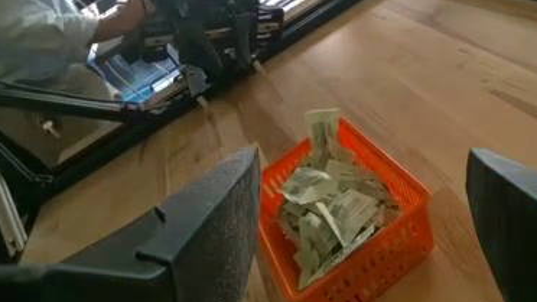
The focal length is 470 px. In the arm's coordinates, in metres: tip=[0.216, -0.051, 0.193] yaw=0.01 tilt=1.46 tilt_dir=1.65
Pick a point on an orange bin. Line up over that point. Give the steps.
Orange bin: at (344, 291)
Spot straight below the gripper: below the picture
Error right in the picture: about -0.091 m
Error up in the picture: about 0.119 m
Picture right, in the arm's axes = (cos(yaw), sin(yaw)) = (cos(0.01), sin(0.01)) = (1.000, 0.010)
Picture up, in the arm's axes = (-sin(yaw), cos(yaw)) = (-0.010, 1.000)
Move = error right * picture right + error up * picture up = -0.091 * (1.000, 0.010) + 0.119 * (-0.010, 1.000) = (-0.092, 0.118) m
Target = tip + move = (0.216, -0.051) + (-0.092, 0.118) = (0.124, 0.067) m
Length of the move = sqrt((-0.092)^2 + 0.118^2) = 0.150 m
Lined up before moving (within 0.02 m)? 0.150 >= 0.02, so no
